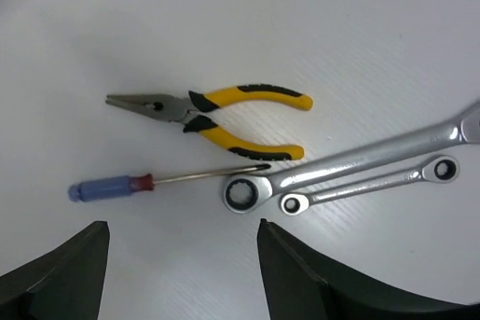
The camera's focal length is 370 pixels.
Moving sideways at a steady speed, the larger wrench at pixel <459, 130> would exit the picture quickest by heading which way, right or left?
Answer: right
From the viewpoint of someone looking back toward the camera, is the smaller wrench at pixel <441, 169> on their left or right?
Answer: left
